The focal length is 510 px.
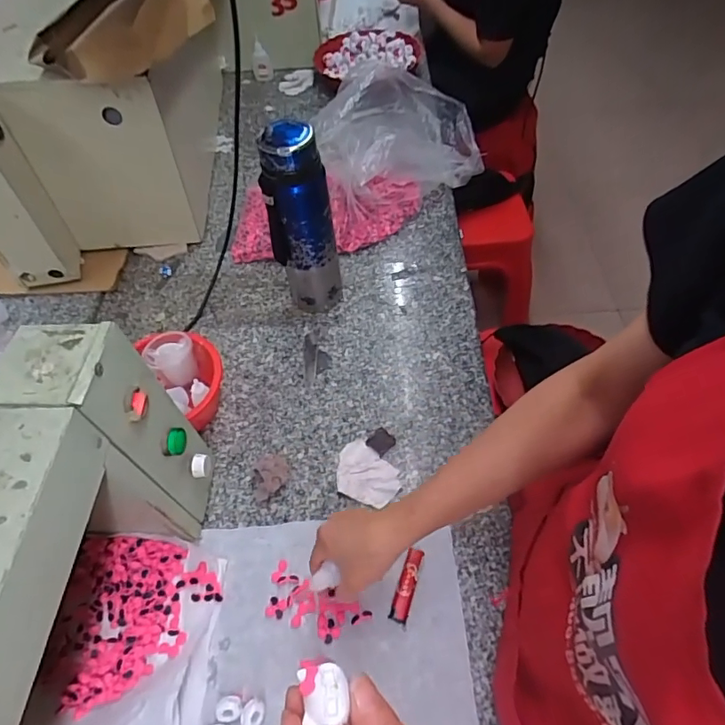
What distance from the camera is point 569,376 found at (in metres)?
0.425

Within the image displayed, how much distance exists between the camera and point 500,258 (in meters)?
1.286

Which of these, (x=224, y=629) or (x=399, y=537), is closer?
(x=399, y=537)

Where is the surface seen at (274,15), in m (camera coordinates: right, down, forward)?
(-0.199, -0.783, 1.140)

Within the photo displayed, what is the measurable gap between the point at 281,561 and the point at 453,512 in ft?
0.775

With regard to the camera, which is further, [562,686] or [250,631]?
[250,631]

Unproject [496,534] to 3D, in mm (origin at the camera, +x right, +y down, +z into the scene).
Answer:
(153, 197, 578)

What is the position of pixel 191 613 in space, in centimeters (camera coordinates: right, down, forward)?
(-18.3, 26.8, 54.0)

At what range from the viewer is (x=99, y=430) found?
399 mm

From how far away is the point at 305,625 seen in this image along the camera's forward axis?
0.535m

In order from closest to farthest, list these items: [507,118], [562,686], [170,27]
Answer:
[562,686]
[170,27]
[507,118]

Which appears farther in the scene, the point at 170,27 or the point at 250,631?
the point at 170,27

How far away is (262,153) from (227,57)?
2.677 ft

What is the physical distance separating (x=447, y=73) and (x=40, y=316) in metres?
1.140

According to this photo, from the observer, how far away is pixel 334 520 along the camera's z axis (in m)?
0.477

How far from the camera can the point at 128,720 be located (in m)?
0.457

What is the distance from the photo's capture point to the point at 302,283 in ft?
2.371

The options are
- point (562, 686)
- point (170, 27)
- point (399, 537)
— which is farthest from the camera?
point (170, 27)

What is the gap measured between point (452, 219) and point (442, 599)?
24.28 inches

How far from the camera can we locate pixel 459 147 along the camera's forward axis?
0.942 m

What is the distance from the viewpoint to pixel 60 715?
1.567 feet

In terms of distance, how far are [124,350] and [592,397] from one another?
0.397 metres

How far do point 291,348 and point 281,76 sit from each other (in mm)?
811
